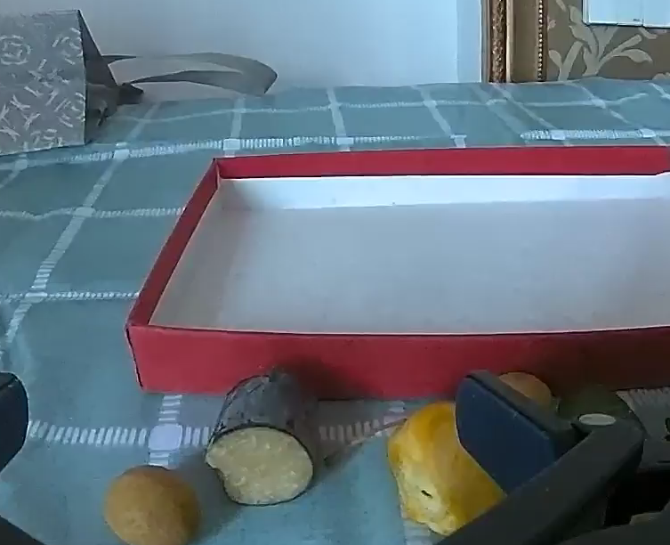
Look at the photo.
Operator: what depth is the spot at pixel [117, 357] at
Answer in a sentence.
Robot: The spot at pixel [117, 357] sits 291 millimetres from the camera.
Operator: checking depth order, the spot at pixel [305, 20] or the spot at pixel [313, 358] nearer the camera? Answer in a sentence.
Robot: Of the spot at pixel [305, 20] and the spot at pixel [313, 358], the camera is closer to the spot at pixel [313, 358].
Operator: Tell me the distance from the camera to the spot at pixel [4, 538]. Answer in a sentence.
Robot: As far as I can tell, the spot at pixel [4, 538] is 64 millimetres from the camera.
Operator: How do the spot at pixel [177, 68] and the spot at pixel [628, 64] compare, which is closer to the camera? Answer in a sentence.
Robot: Looking at the spot at pixel [177, 68] and the spot at pixel [628, 64], the camera sits closer to the spot at pixel [177, 68].
